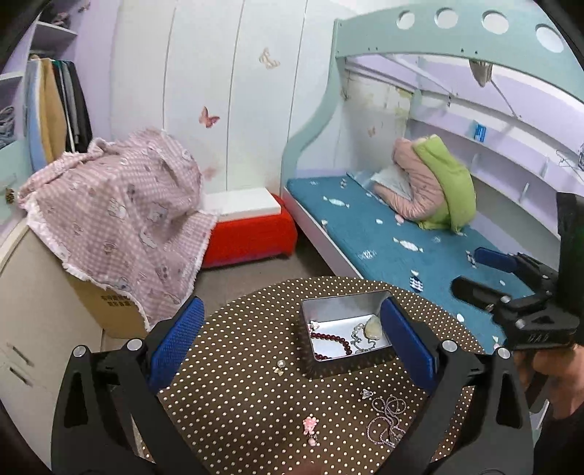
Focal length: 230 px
- Can you tell me which is farther away, the point at 204,190 or the point at 261,86? Use a full sentence.
- For the point at 204,190 versus the point at 261,86, the deeper object is the point at 204,190.
- How far do you reckon the point at 204,190 is from the point at 341,104? Reply in plain English.
- Straight-line distance, the point at 204,190 to the point at 341,104: 112 centimeters.
- Report the depth value at the point at 341,104. Use a full sentence.
- The camera depth at the point at 341,104 is 137 centimeters.
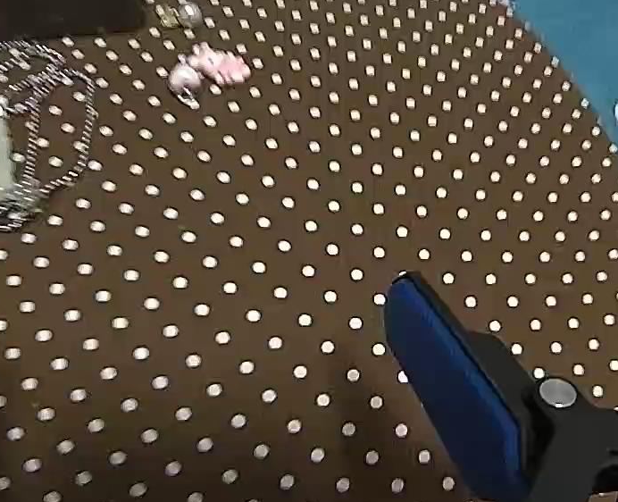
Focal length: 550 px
- How far do you reckon the point at 418,434 is from the point at 298,260? Reply in plain English.
- Straight-line distance, the point at 418,434 to the point at 298,260: 7 centimeters.
- Report the depth value at the point at 298,260. Use a full sentence.
- The camera depth at the point at 298,260 is 19 centimeters.
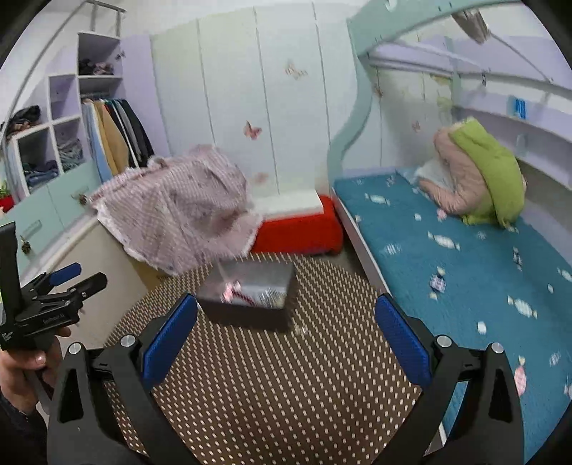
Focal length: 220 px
- How far do you reckon the point at 162,148 is from the point at 407,171? Reply in plain English.
- Straight-line distance, the point at 162,148 to the point at 407,171: 179 centimeters.
- Report the depth value at the point at 441,226. Use a full sentence.
- The camera depth at the point at 441,226 is 91 centimeters.
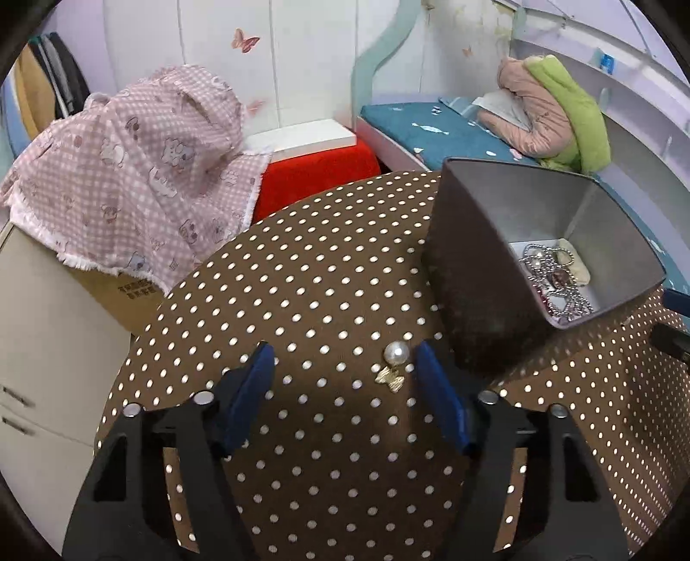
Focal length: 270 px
- How far do you reckon the point at 308,334 is from the point at 343,472? Reply in plain English.
- Straight-line distance, the point at 308,334 to the point at 343,472: 7 centimeters.
- Report the depth value at the point at 374,346. Use a full sentence.
- The camera depth at the point at 374,346 is 13 centimeters.
